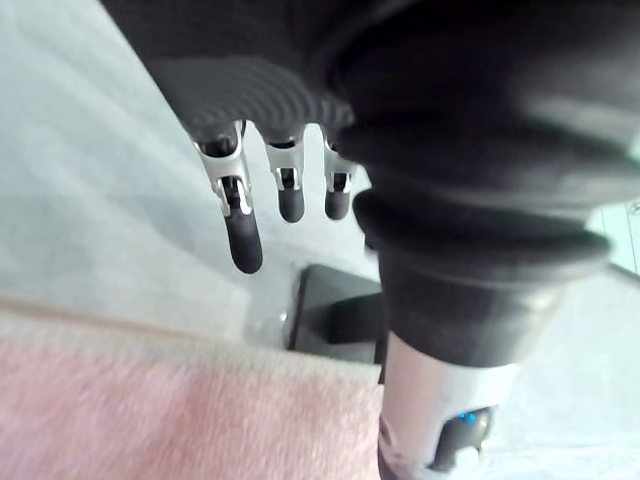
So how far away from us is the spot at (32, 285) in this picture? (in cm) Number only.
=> 10.8
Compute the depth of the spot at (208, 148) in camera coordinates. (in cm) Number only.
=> 10.3
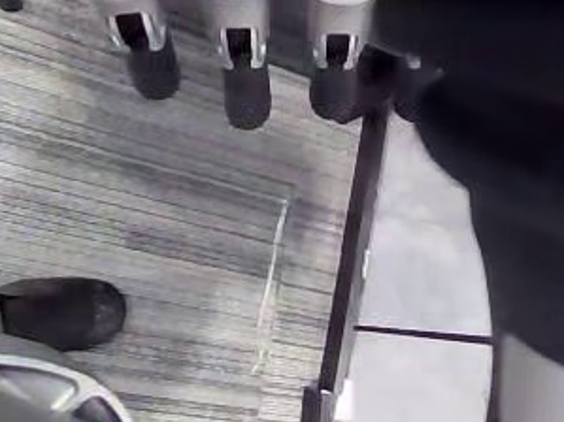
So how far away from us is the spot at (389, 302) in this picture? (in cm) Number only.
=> 61.1
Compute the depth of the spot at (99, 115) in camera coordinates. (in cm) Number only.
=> 56.1
